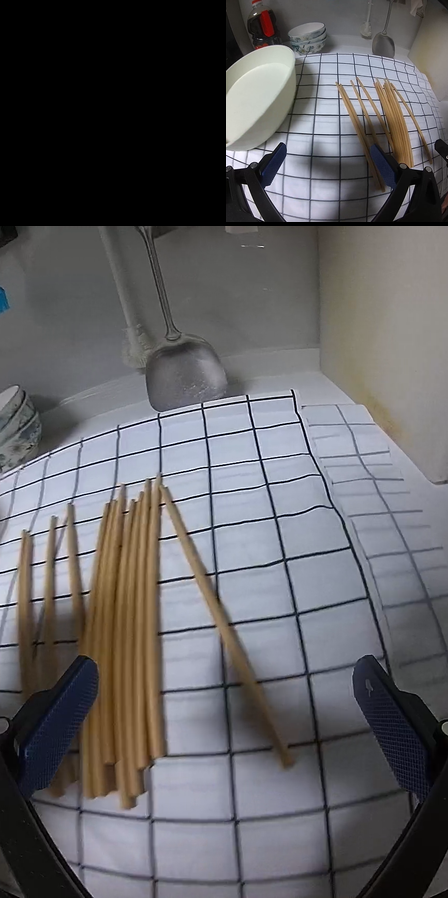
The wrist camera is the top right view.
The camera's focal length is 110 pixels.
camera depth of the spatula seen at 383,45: 0.277 meters
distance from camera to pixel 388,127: 0.193 meters
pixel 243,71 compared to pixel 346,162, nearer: pixel 346,162
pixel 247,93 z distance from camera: 0.190 meters
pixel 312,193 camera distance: 0.125 meters
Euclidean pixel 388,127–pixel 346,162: 0.109 meters
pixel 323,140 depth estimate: 0.174 meters
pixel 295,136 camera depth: 0.173 meters
